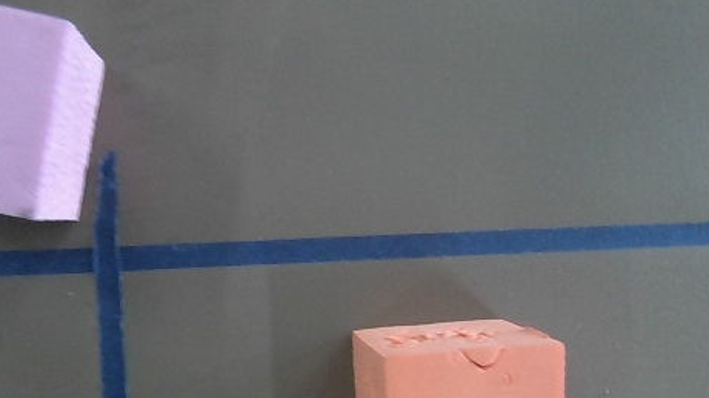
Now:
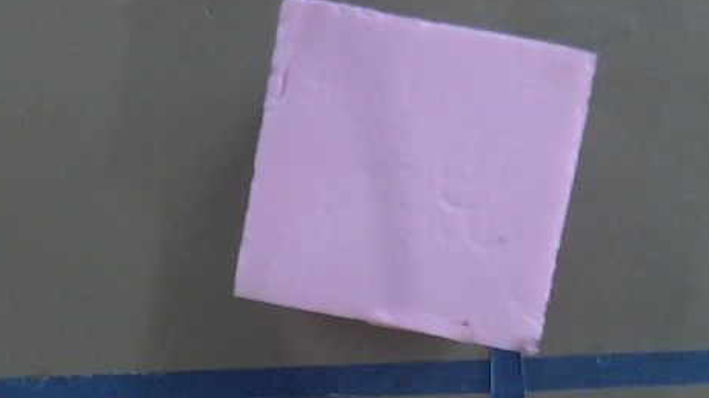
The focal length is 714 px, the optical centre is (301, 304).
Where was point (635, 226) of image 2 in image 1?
[197, 148]
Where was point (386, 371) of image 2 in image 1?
[13, 256]
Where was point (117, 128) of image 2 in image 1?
out of view
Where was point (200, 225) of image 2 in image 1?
out of view
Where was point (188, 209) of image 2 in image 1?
out of view
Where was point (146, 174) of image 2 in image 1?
out of view
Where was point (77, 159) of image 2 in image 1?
out of view
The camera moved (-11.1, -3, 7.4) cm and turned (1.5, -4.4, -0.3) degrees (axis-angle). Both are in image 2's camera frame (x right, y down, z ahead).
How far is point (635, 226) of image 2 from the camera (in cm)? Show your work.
Same point in image 1: (197, 148)
Lens distortion: small
Without the rotation = (197, 148) rotated by (-1.5, 4.4, 0.3) degrees = (254, 168)
Parallax in x = 254 - 635 = -381 px
Pixels from centre = 254 - 301 = -47 px
Depth = (focal length * move right - pixels from centre * move ahead) / parallax = (714 * (-11.1) - (-47) * 7.4) / (-381) = (-7925.4 - (-347.8)) / (-381) = -7577.6 / (-381) = 19.9 cm
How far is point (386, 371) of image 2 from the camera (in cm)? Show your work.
Same point in image 1: (13, 256)
Lens distortion: small
Without the rotation = (13, 256) rotated by (-1.5, 4.4, 0.3) degrees = (76, 274)
Parallax in x = 76 - 386 = -310 px
Pixels from centre = 76 - 301 = -225 px
Depth = (focal length * move right - pixels from centre * move ahead) / parallax = (714 * (-11.1) - (-225) * 7.4) / (-310) = (-7925.4 - (-1665)) / (-310) = -6260.4 / (-310) = 20.2 cm
